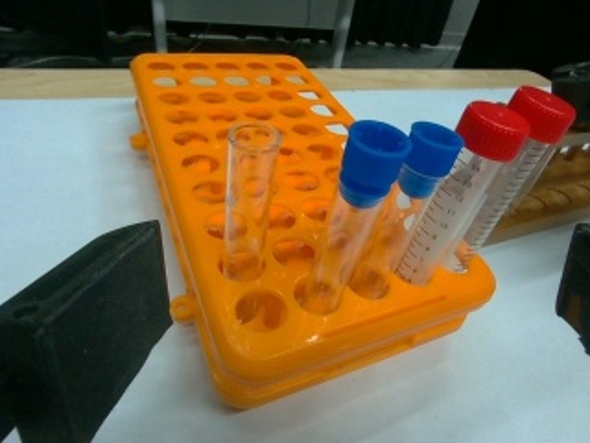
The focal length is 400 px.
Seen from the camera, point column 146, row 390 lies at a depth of 6.5 inches.
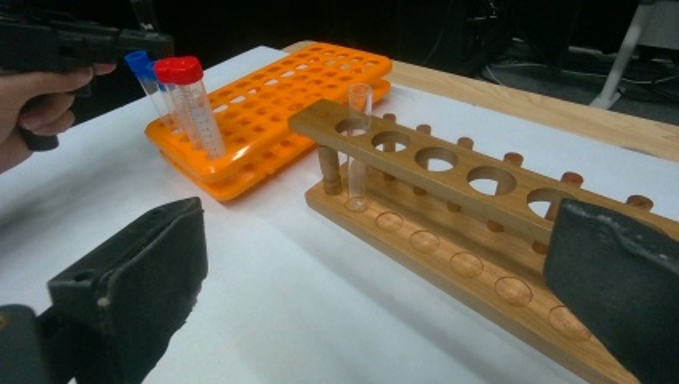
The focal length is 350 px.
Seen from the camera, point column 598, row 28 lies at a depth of 67.8 inches.
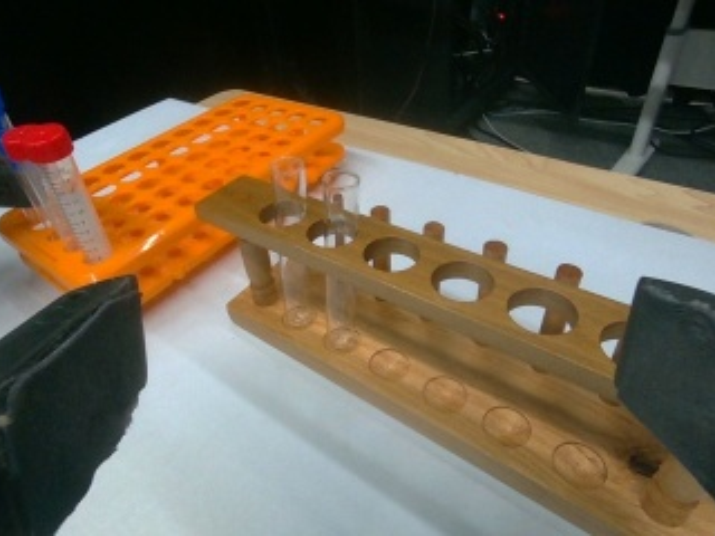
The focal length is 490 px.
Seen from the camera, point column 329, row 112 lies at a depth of 15.8 inches.
